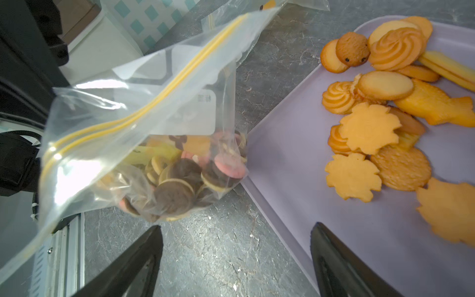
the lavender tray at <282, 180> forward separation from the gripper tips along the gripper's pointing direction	0.094 metres
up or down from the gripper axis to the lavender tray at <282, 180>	down
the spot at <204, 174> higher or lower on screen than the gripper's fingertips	higher
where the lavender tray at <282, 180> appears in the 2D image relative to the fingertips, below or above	above
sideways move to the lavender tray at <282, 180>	0.056 metres right
